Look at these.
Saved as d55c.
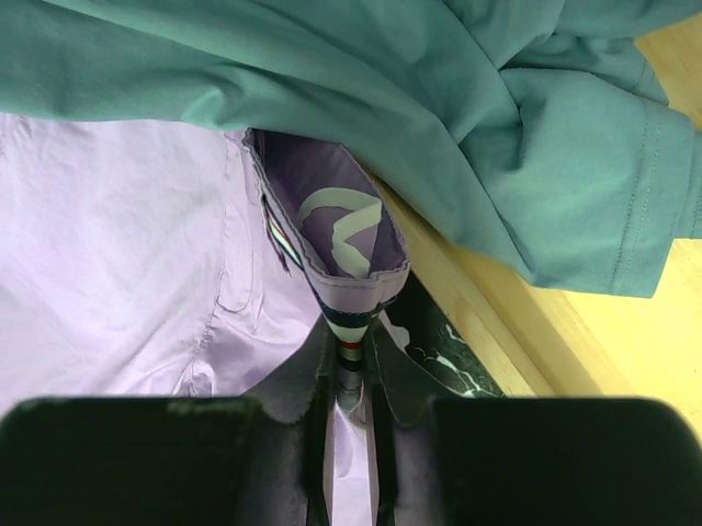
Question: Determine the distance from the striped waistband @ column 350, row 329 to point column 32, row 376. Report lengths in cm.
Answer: about 47.5 centimetres

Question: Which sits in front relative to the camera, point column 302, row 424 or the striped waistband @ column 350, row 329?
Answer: point column 302, row 424

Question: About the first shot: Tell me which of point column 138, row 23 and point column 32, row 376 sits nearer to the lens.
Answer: point column 138, row 23

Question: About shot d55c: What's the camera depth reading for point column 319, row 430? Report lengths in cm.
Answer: about 8.1 centimetres

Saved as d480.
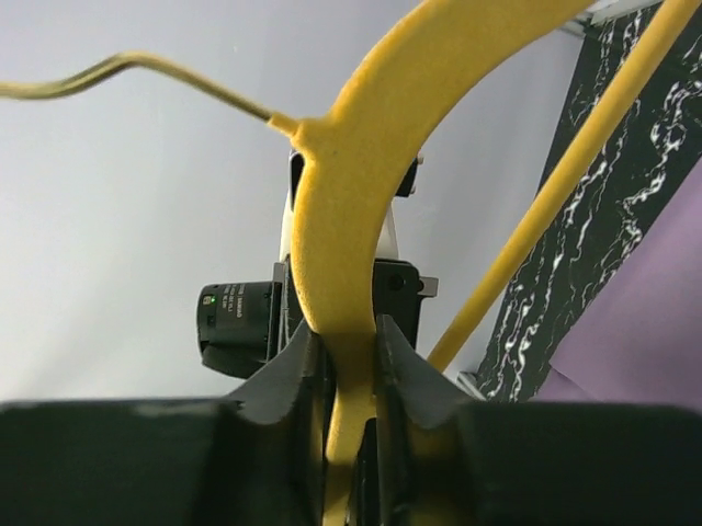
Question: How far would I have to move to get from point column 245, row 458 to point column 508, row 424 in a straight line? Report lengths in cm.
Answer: about 2.7 centimetres

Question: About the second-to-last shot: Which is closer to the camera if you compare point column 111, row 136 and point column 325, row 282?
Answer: point column 325, row 282

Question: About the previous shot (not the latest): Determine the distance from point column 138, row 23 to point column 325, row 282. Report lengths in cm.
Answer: about 13.3 centimetres

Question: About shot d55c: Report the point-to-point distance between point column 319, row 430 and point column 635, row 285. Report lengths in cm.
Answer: about 24.3 centimetres

